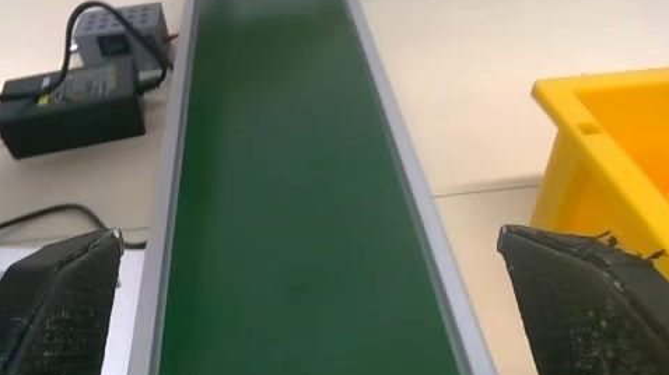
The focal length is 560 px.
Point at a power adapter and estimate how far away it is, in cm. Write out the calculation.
Location: (94, 108)
Endpoints: (63, 83), (75, 147)
Span in pixels = sqrt((75 - 63)^2 + (147 - 83)^2) = 65 px
True span ≈ 4.3 cm
Depth = focal length * true span / span in pixels = 560 * 4.3 / 65 = 37.0 cm
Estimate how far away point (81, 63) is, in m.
0.43
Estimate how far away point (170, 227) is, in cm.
17.8
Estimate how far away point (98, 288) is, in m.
0.09
